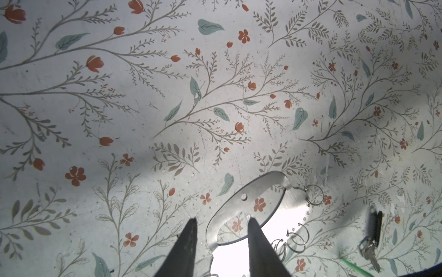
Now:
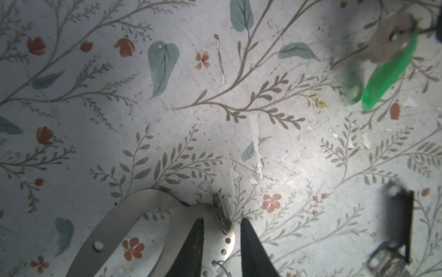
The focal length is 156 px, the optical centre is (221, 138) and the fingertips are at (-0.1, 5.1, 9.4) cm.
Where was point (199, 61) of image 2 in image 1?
[313, 123]
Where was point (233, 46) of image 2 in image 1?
[327, 122]
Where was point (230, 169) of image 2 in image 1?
[314, 176]
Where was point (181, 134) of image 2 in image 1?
[299, 151]
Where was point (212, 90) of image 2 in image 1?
[316, 137]
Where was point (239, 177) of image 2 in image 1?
[317, 181]
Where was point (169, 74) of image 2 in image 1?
[301, 123]
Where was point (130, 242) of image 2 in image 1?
[259, 200]
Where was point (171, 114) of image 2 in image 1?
[297, 140]
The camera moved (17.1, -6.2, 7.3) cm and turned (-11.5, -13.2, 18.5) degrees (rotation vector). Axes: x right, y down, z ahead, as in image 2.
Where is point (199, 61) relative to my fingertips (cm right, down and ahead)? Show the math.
Match in image 1: (313, 123)
Lens distortion: small
Without the rotation = (313, 123) rotated by (11.5, 13.2, -18.5) degrees = (360, 41)
Parallax in x = 360 - 199 = 161 px
Pixels from centre = 360 - 221 = 139 px
Depth = (focal length * move right - pixels from centre * move ahead) / parallax = (156 * 17.1 - 139 * 7.3) / 161 = (2667.6 - 1014.7) / 161 = 1652.9 / 161 = 10.3 cm
Right of the camera ≈ -1.5 cm
Down from the camera ≈ -4.7 cm
From the fingertips = (right, down, depth) - fingertips = (-1.5, -4.7, 10.3) - (-0.1, 5.1, 9.4) = (-1.4, -9.8, 0.9) cm
Would closing now pinch that exact spot? no
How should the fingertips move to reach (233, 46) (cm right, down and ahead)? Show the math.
Match in image 1: (327, 122)
Lens distortion: small
Without the rotation = (327, 122) rotated by (11.5, 13.2, -18.5) degrees = (381, 31)
Parallax in x = 381 - 233 = 148 px
Pixels from centre = 381 - 221 = 160 px
Depth = (focal length * move right - pixels from centre * move ahead) / parallax = (156 * 17.1 - 160 * 7.3) / 148 = (2667.6 - 1168) / 148 = 1499.6 / 148 = 10.1 cm
Right of the camera ≈ 0.8 cm
Down from the camera ≈ -5.6 cm
From the fingertips = (right, down, depth) - fingertips = (0.8, -5.6, 10.1) - (-0.1, 5.1, 9.4) = (0.9, -10.7, 0.7) cm
Would closing now pinch that exact spot? no
